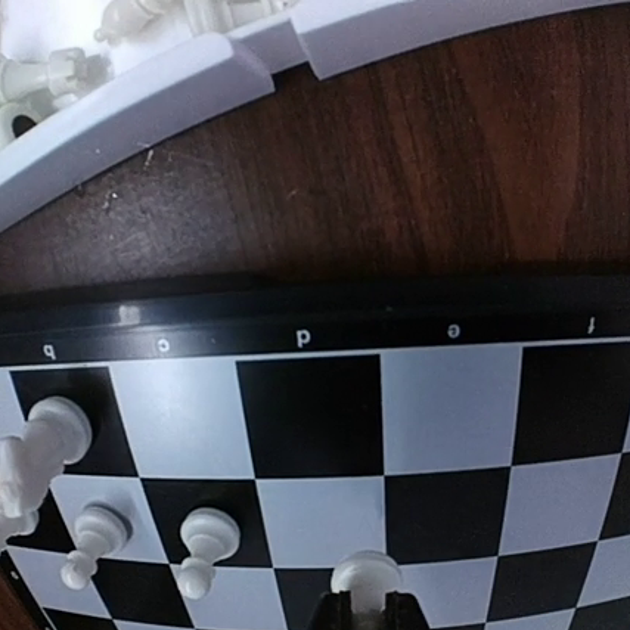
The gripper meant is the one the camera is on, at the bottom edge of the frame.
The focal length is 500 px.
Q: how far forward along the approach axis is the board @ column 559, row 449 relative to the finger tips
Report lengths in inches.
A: 1.4in.
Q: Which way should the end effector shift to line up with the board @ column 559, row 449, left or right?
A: Right.
